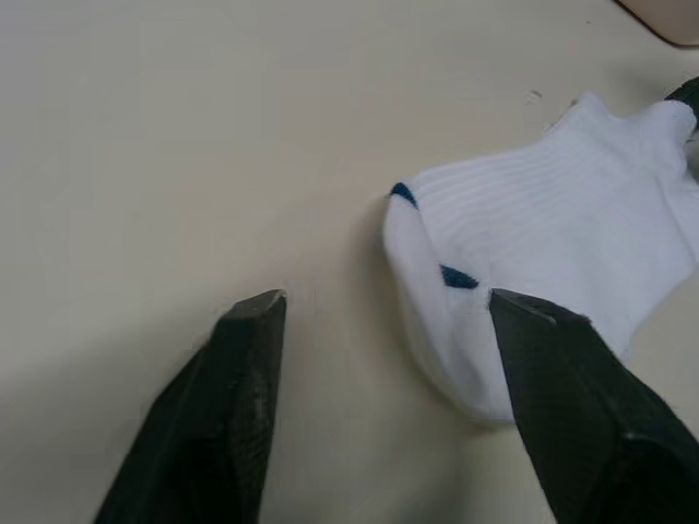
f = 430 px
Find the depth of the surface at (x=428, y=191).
13.1cm
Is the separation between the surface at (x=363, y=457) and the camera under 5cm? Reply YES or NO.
NO
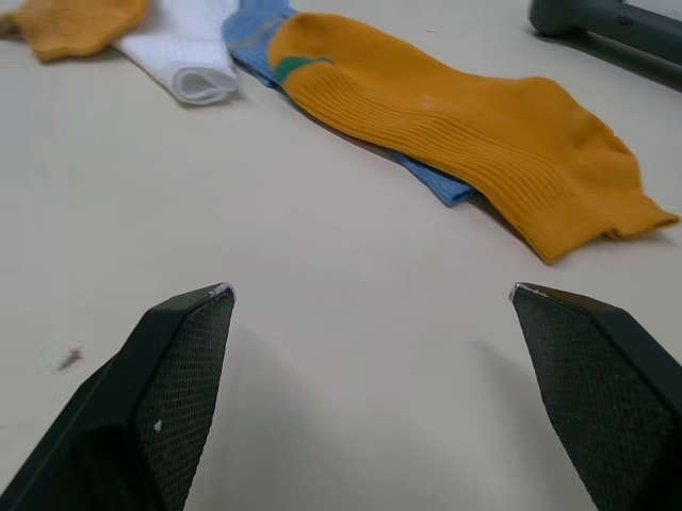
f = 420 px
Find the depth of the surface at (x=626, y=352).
6.5cm
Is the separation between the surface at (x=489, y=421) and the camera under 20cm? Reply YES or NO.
YES
